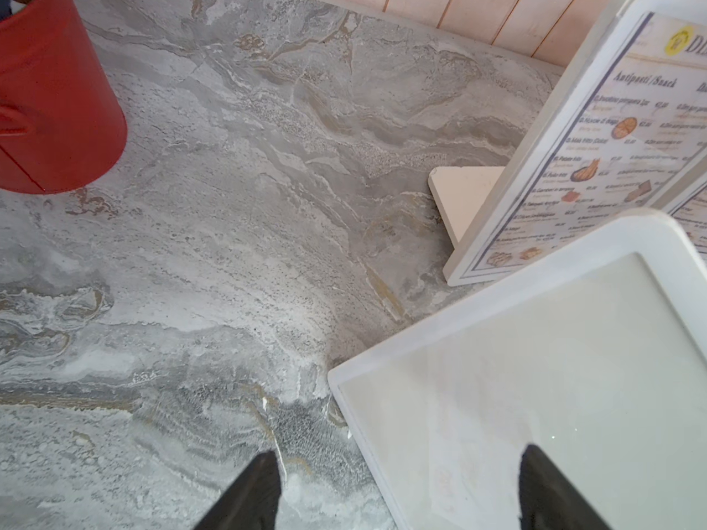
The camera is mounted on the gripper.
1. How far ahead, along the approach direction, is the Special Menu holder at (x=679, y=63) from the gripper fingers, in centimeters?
15.0
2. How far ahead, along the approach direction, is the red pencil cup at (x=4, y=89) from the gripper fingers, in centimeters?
12.0
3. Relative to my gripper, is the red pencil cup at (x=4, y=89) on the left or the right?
left
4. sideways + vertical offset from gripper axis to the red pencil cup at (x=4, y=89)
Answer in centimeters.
left: 17.9 and up: 7.4
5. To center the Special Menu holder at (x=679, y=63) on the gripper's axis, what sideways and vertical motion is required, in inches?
right: 5.7 and up: 3.3
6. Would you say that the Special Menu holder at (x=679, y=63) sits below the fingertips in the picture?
no
